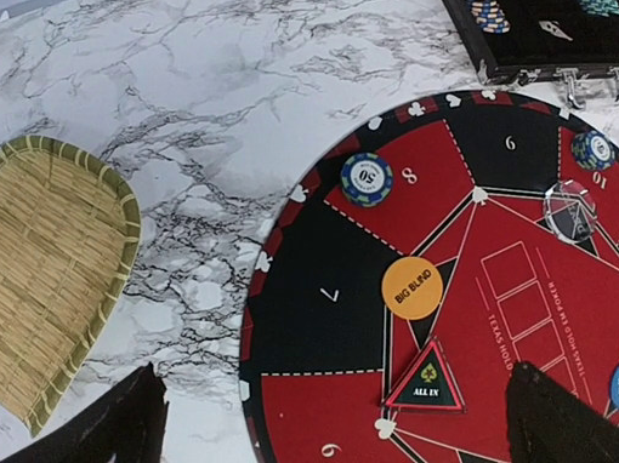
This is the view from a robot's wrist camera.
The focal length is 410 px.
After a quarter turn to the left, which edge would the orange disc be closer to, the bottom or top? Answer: top
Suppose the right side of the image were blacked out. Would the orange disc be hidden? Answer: yes
